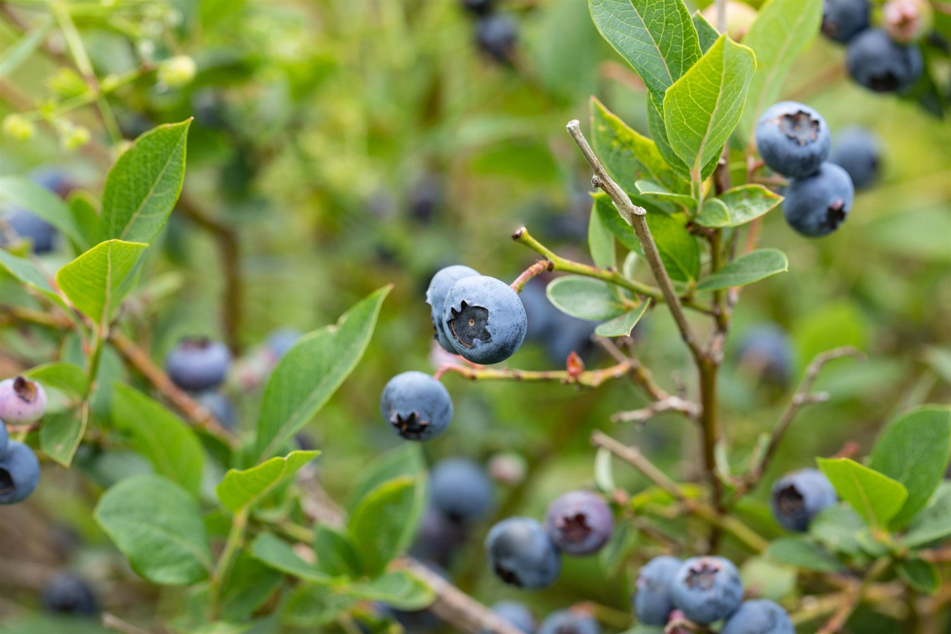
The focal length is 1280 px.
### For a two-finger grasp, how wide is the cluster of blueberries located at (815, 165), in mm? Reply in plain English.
For the cluster of blueberries located at (815, 165), the width is 18 millimetres.

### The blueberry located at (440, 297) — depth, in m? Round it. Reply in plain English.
From where the picture was taken, the blueberry located at (440, 297) is about 0.20 metres away.

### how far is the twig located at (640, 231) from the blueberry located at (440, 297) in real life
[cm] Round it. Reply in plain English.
The actual distance between the blueberry located at (440, 297) and the twig located at (640, 231) is close to 3 centimetres.

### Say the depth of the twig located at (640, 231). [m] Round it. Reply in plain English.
The distance between the lens and the twig located at (640, 231) is 0.19 metres.

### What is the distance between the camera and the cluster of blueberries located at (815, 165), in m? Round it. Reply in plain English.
The distance from the camera to the cluster of blueberries located at (815, 165) is 0.22 metres.

